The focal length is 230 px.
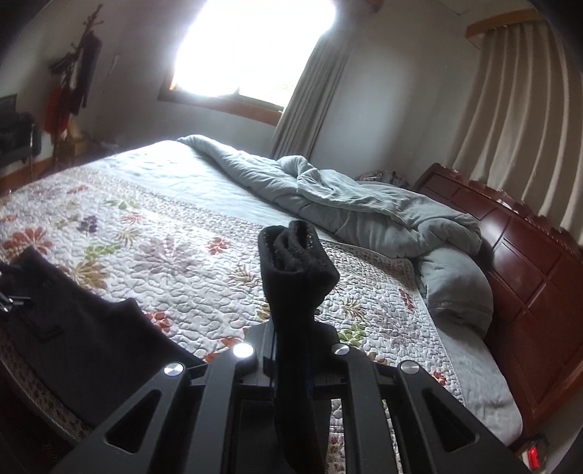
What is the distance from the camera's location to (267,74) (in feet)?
5.946

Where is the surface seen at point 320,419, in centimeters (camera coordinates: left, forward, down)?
(-4.4, 25.5, 26.9)

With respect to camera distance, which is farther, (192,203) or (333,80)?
(333,80)

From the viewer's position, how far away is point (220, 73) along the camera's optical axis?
5.849 feet

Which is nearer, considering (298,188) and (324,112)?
(298,188)

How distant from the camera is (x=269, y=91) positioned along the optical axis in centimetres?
189.8

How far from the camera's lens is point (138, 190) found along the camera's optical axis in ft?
2.377

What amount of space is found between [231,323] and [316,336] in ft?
1.084

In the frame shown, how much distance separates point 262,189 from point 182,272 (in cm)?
71.9

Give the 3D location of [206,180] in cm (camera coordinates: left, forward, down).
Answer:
(42.9, 107.6, -28.9)

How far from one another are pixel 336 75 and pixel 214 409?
2.169 metres

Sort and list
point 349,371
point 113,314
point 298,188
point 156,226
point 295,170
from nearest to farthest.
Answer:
point 349,371 → point 113,314 → point 156,226 → point 298,188 → point 295,170

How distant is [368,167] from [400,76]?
105.8 cm

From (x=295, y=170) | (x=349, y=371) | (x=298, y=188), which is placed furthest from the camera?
(x=295, y=170)

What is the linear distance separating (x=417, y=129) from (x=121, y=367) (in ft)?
8.503

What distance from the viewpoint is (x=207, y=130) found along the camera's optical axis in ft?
6.361

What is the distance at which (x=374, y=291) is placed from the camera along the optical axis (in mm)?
634

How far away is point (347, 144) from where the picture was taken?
1.955m

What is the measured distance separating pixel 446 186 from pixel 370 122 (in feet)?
3.210

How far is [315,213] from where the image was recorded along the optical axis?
959 mm

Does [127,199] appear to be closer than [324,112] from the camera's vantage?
Yes

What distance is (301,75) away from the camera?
160.9cm

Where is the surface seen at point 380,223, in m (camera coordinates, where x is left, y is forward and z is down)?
(-0.335, 0.818, -0.054)
